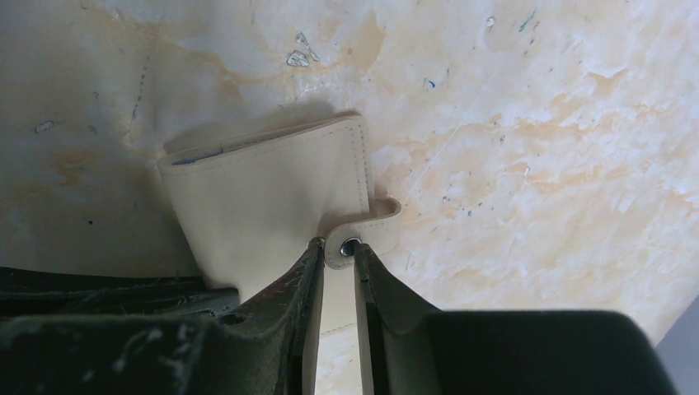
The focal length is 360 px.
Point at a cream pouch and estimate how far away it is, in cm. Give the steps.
Location: (270, 189)
Edge pixels: (185, 234), (370, 174)
Size in pixels = sqrt((370 - 185)^2 + (234 - 174)^2) = 194 px
Real size: about 7.5 cm
Distance = focal length * real size / size in pixels = 360 * 7.5 / 194 = 13.9 cm
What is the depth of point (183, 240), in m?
0.15
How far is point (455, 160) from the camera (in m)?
0.18
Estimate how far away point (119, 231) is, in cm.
13.7
